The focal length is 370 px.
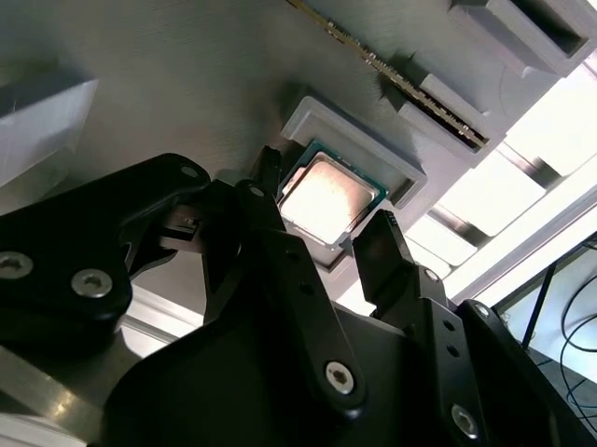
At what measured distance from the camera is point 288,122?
133 millimetres

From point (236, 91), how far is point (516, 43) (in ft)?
0.307

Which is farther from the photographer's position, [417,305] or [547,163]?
[547,163]

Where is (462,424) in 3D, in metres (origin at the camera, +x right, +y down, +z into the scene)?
(0.029, 0.036, 0.065)

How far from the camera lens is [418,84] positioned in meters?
0.113

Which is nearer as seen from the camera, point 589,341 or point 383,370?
point 383,370

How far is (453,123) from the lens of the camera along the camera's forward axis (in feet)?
0.375

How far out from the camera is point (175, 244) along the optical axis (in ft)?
0.367

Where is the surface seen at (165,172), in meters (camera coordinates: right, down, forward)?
(-0.037, -0.014, 0.103)

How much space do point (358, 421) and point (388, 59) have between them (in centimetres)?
11.6

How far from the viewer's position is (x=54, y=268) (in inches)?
2.53

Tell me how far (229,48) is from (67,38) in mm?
59

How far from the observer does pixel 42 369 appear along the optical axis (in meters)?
0.057

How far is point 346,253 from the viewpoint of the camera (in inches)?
6.45

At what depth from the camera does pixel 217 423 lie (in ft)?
0.184

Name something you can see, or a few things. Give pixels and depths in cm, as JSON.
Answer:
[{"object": "cpu", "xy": [329, 194], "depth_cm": 14.5}, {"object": "memory stick", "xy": [410, 88], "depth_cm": 10.9}]

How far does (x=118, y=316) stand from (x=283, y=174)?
10.0 cm

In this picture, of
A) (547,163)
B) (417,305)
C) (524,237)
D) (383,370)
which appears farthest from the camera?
(524,237)
